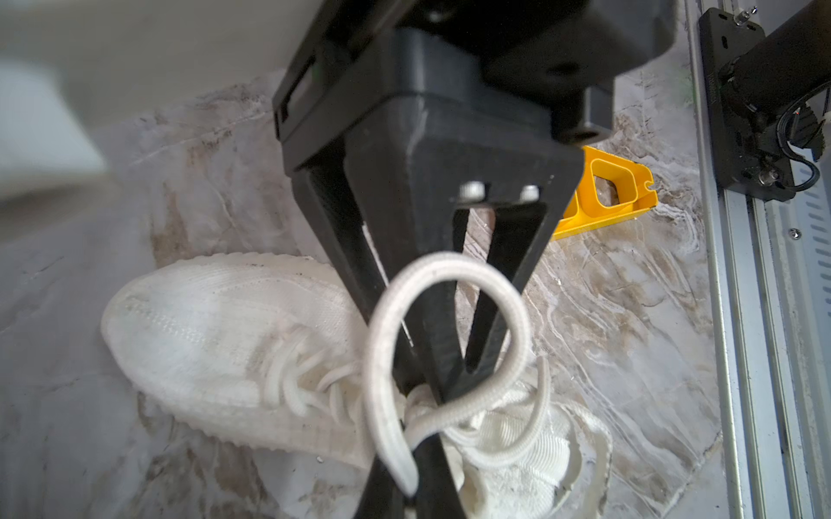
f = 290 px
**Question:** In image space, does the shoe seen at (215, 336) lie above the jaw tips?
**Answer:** Yes.

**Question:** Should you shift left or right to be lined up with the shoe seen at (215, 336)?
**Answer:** Left.

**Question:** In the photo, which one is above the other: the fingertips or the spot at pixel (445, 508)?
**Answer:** The fingertips.

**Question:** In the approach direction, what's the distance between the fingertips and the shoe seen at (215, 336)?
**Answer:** 47 mm.

